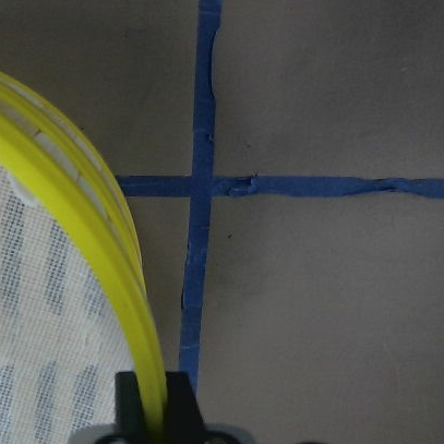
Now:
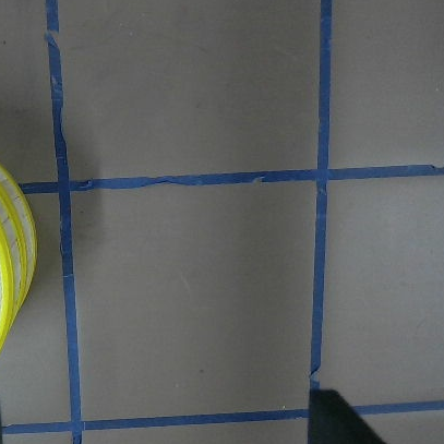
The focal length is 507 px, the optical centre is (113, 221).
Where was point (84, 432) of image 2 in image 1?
out of view
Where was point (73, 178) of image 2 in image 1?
[222, 171]
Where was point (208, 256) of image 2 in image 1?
[442, 325]
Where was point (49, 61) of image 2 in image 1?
out of view
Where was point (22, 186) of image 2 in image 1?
[122, 181]
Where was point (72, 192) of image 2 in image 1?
[216, 198]
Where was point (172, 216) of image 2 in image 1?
[393, 252]
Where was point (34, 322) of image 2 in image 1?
hidden
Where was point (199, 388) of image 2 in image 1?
out of view
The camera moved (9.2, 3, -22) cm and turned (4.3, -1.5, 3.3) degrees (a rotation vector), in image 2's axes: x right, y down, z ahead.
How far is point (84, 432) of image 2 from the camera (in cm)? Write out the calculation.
Same point in image 1: out of view, so can't triangulate
Estimated depth ≈ 50.3 cm
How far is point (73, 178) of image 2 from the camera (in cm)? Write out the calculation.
Same point in image 1: (222, 171)
Lens distortion: small
Corrected for the turn = (222, 171) rotated by (-4.3, 1.5, -3.3) degrees = (233, 202)
Shift in x = 233 − 73 = 160 px
Pixels from centre = 233 − 113 = 120 px
Depth = (focal length × move right − pixels from centre × move ahead) ÷ shift = (507 × 9.2 − 120 × (-22)) ÷ 160 = (4664.4 − (-2640)) ÷ 160 = 7304.4 ÷ 160 = 45.7 cm
